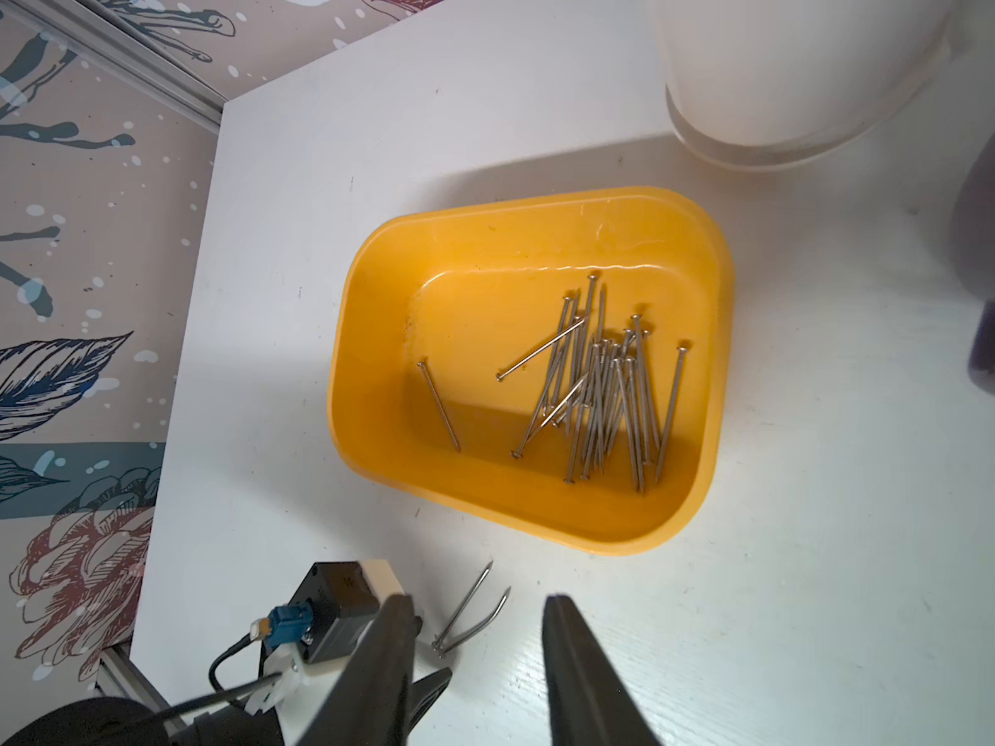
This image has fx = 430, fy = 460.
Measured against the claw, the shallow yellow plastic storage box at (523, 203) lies right.
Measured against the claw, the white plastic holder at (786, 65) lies right.
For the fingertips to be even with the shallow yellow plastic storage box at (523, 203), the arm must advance 18.7 centimeters.
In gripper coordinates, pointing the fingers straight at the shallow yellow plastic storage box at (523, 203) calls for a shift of 2.5 centimeters right and 6.1 centimeters up.
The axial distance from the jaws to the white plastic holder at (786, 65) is 12.4 centimeters.
